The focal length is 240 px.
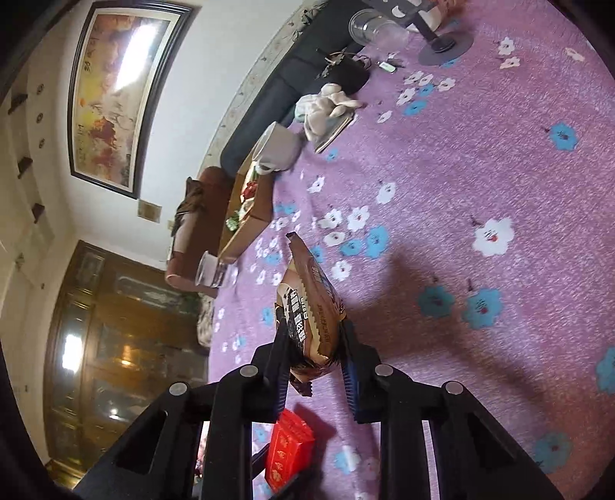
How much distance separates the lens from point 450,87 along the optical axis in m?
0.138

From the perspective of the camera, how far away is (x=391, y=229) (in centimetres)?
16.5

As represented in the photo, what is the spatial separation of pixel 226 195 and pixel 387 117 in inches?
61.95

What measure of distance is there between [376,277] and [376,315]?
0.028m

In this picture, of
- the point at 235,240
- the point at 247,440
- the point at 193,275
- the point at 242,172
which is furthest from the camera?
the point at 193,275

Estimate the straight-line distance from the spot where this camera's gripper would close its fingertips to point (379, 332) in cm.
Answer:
4.7

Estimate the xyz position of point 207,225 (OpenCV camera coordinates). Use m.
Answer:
(-0.694, -0.257, 1.420)

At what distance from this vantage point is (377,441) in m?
0.116

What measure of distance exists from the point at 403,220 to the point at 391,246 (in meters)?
0.021

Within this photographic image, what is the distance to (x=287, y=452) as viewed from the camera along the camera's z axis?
14.5 cm

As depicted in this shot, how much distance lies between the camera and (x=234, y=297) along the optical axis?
1.366ft

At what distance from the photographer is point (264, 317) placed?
0.296 m

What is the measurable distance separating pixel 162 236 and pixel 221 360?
8.841ft

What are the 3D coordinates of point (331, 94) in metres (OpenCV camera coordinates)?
(0.025, -0.240, 0.271)

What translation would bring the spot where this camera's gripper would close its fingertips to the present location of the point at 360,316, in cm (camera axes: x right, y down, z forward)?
(3.3, 0.1, 3.6)

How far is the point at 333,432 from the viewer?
14.8 centimetres

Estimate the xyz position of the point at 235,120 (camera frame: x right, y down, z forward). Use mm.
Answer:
(-552, -1013, 1371)

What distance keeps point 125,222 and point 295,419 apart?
3061mm

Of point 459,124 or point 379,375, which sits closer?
point 379,375

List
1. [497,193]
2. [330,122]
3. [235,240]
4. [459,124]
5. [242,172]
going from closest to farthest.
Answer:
[497,193] → [459,124] → [330,122] → [235,240] → [242,172]

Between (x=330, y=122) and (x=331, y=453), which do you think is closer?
(x=331, y=453)

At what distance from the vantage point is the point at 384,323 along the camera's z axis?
0.148m

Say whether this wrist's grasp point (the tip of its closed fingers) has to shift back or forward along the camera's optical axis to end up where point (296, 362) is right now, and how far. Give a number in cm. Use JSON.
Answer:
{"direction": "back", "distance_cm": 2.8}

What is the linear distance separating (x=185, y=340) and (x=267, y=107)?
294.7cm

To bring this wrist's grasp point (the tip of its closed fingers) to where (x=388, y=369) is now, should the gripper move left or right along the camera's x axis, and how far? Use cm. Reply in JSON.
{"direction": "right", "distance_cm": 2.6}

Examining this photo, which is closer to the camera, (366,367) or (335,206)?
(366,367)

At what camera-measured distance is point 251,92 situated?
1203 millimetres
